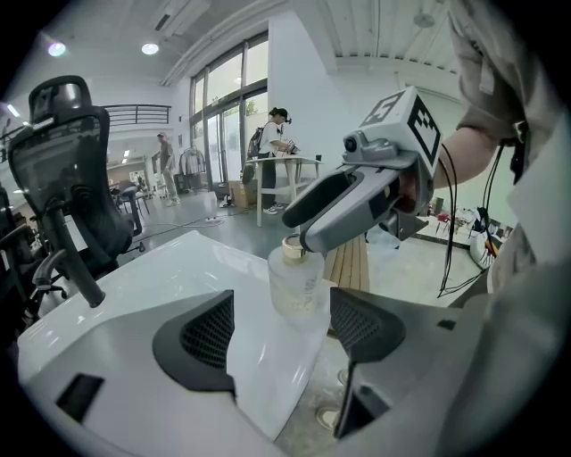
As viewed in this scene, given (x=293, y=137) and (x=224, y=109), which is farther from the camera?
(x=224, y=109)

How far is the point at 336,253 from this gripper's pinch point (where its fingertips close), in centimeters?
140.0

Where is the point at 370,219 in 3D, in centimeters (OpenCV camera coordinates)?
(6.2, -0.5, 8.8)

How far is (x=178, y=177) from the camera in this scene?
3780 mm

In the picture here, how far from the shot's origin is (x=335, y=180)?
16.0cm

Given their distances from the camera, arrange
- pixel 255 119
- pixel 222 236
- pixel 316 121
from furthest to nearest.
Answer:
pixel 255 119
pixel 316 121
pixel 222 236

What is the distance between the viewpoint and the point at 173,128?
11.245 ft

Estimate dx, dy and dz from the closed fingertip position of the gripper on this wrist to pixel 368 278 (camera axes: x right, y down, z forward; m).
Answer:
(0.710, 0.403, 0.906)

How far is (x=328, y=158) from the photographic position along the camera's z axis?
205.9 centimetres

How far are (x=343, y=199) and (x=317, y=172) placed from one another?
2090mm

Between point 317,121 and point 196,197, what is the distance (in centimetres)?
335.6

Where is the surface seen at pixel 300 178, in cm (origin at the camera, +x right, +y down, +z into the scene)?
(24.5, -77.8, 209.0)

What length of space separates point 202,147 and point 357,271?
5.170 metres

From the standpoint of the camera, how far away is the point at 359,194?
0.089 meters

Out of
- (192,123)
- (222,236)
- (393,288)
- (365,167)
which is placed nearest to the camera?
(365,167)

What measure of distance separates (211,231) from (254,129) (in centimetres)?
268.7

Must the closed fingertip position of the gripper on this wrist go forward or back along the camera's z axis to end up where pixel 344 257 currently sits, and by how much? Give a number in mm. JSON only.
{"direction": "forward", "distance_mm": 1198}

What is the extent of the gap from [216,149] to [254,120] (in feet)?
5.106

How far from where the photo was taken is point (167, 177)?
2.286 meters

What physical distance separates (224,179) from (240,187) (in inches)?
77.38

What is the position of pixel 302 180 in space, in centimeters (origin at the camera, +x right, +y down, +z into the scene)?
(30.8, -78.5, 224.0)

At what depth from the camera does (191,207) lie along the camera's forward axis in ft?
7.879

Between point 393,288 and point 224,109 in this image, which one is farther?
point 224,109

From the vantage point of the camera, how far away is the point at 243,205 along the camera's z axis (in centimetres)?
234.4

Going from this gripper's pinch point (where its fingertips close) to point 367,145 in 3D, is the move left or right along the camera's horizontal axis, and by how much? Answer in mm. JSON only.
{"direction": "right", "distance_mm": 73}

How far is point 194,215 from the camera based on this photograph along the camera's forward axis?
1977 millimetres
